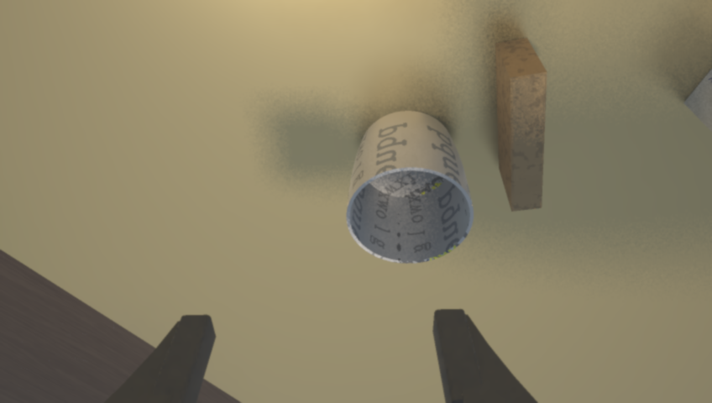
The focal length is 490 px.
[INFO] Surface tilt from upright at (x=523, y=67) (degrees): 0
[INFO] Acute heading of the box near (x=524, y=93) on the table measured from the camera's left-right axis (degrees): 78
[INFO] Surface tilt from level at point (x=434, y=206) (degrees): 85
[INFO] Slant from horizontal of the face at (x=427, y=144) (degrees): 88
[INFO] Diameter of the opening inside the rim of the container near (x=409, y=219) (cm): 4.9
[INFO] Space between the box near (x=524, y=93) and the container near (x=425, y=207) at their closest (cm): 1.8
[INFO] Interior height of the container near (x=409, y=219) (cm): 4.2
